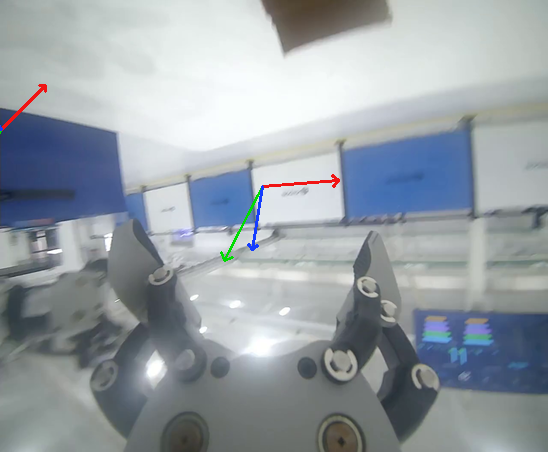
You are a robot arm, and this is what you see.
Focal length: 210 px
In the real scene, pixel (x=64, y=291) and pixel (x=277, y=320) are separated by 4.78 m, point to point.
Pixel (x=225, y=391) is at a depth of 0.05 m.
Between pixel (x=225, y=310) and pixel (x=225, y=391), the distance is 5.61 m.
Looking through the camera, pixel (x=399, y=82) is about 0.37 m away.
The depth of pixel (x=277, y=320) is 4.51 m.
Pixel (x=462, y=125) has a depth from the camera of 2.34 m.
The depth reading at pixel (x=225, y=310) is 5.16 m.
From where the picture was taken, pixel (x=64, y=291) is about 0.20 m away.
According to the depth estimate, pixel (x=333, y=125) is 2.26 m from the camera.
